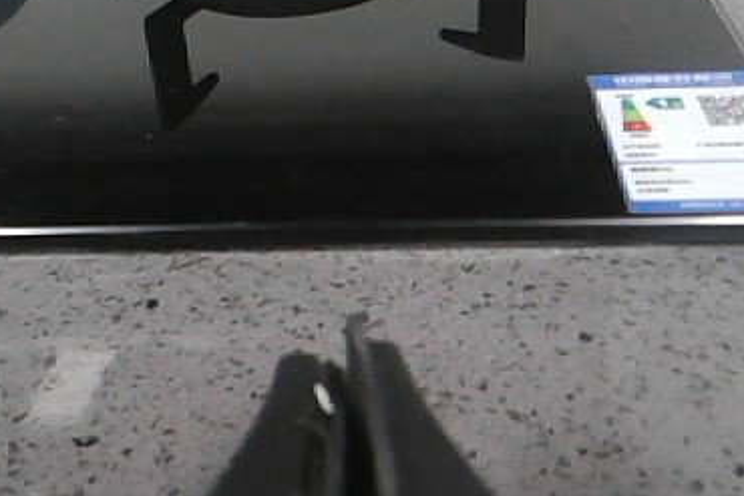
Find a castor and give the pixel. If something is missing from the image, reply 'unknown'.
unknown

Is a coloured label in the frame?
Yep.

